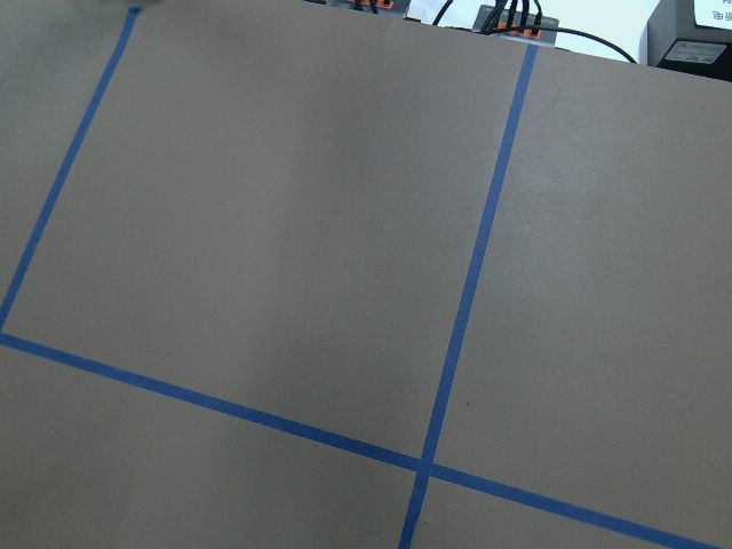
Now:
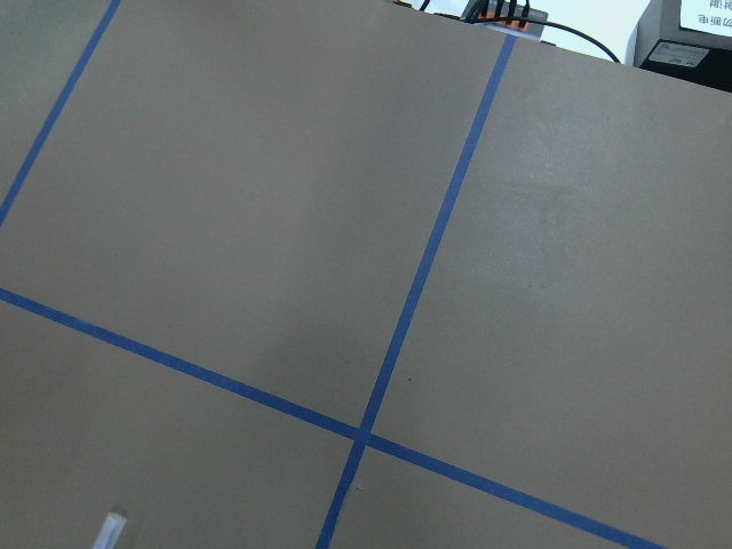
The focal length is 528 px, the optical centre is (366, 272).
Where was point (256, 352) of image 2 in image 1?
[305, 388]
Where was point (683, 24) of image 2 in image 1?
[698, 22]
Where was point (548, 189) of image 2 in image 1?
[587, 197]
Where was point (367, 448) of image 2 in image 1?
[431, 479]
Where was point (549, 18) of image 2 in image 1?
[560, 25]
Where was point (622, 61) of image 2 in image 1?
[638, 62]
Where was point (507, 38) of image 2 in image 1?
[528, 48]
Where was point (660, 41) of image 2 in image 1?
[677, 40]
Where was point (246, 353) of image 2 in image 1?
[295, 390]
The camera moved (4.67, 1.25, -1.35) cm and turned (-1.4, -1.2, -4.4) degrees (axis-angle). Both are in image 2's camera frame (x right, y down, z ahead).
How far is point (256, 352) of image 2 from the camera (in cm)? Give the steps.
In image 1: (305, 388)
Lens distortion: small
With the camera's turn undone = (305, 388) rotated by (1.4, 1.2, 4.4) degrees = (308, 370)
Parallax in x = 308 - 256 = 52 px
Pixels from centre = 308 - 366 = -58 px
Depth = (focal length * move right - pixels from centre * move ahead) / parallax = (528 * 4.67 - (-58) * (-1.35)) / 52 = (2465.76 - 78.3) / 52 = 2387.46 / 52 = 45.9 cm
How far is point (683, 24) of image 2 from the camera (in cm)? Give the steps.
In image 1: (698, 22)
Lens distortion: small
With the camera's turn undone = (698, 22) rotated by (1.4, 1.2, 4.4) degrees = (737, 30)
Parallax in x = 737 - 683 = 54 px
Pixels from centre = 737 - 366 = 371 px
Depth = (focal length * move right - pixels from centre * move ahead) / parallax = (528 * 4.67 - 371 * (-1.35)) / 54 = (2465.76 - (-500.85)) / 54 = 2966.61 / 54 = 54.9 cm
